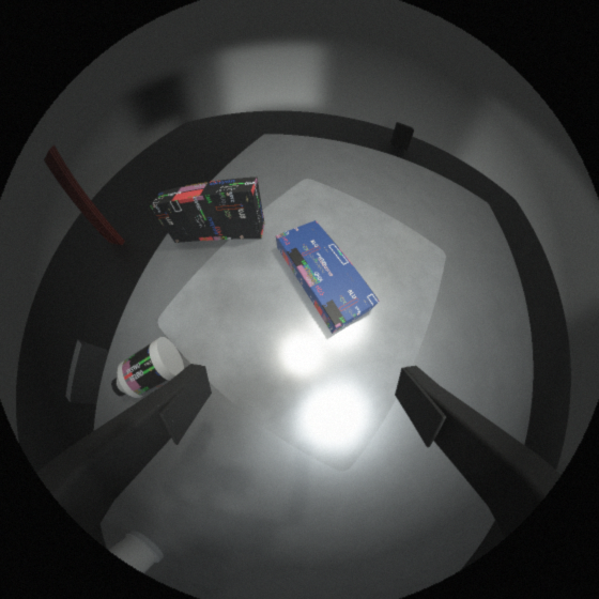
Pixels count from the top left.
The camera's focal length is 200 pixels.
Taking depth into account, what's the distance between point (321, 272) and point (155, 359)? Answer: around 250 mm
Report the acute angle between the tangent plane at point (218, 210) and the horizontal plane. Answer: around 90 degrees
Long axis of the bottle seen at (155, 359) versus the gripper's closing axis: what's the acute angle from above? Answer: around 32 degrees
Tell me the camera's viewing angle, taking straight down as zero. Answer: around 24 degrees
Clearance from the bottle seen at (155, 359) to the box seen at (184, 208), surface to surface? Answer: around 194 mm
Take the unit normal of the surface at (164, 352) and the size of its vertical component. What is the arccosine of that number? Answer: around 89 degrees
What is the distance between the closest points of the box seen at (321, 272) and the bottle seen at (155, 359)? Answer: around 213 mm
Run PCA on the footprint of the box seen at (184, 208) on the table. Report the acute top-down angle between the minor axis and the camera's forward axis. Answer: around 2 degrees
